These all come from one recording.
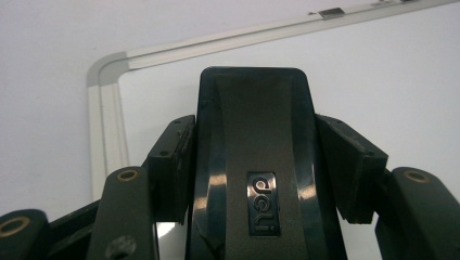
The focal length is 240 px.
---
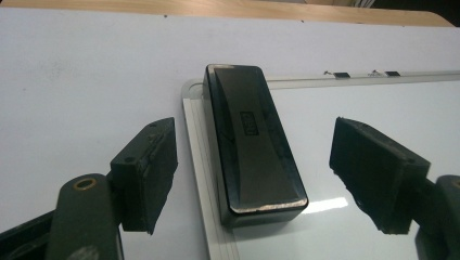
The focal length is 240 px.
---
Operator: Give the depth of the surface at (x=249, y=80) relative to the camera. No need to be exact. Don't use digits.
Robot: One hundred ninety millimetres.
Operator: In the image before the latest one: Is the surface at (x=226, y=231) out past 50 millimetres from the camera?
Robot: Yes.
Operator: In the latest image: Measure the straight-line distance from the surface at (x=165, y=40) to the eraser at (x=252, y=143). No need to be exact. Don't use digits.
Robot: One hundred eighty-two millimetres.
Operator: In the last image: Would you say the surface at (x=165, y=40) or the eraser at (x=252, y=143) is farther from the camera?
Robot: The surface at (x=165, y=40).
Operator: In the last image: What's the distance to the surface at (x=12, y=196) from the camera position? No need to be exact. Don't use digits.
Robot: One hundred forty-seven millimetres.
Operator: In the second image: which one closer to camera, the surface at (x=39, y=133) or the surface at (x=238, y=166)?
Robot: The surface at (x=238, y=166).
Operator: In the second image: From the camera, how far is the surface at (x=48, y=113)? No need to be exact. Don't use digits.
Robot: One hundred eighty-six millimetres.
